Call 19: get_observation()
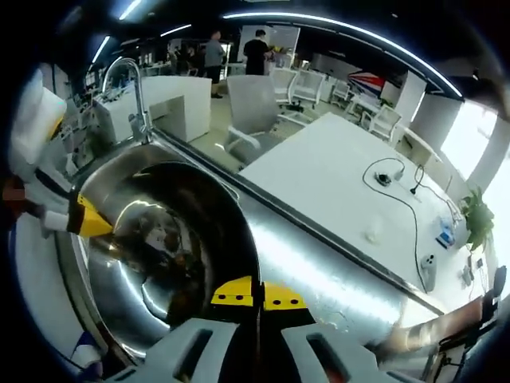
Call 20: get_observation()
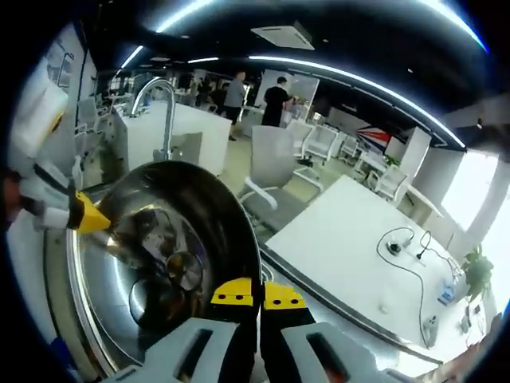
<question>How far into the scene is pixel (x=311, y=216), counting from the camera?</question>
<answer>Roughly 61.3 centimeters from the viewpoint.</answer>
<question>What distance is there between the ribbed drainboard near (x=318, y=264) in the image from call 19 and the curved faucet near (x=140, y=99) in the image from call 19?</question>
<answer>63.0 centimeters or so.</answer>
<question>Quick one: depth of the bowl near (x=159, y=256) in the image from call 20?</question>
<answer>Around 14.2 centimeters.</answer>
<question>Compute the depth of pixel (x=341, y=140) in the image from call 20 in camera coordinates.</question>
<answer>I'd estimate 497.9 centimeters.</answer>
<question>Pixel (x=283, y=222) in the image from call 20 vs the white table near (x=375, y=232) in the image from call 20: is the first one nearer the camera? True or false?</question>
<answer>false</answer>
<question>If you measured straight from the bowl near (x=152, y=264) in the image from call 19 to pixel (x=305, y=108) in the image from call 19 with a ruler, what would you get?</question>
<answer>Roughly 372.3 centimeters in a straight line.</answer>
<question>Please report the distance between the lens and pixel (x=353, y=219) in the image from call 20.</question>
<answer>Maybe 69.5 centimeters.</answer>
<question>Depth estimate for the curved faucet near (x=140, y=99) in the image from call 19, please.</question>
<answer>I'd estimate 34.0 centimeters.</answer>
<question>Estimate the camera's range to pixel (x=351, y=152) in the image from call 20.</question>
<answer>Looks like 497.0 centimeters.</answer>
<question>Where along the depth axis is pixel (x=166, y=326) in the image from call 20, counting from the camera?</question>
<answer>Close to 10.4 centimeters.</answer>
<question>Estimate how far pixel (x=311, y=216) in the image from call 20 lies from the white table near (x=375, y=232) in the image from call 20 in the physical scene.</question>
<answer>Close to 35.8 centimeters.</answer>
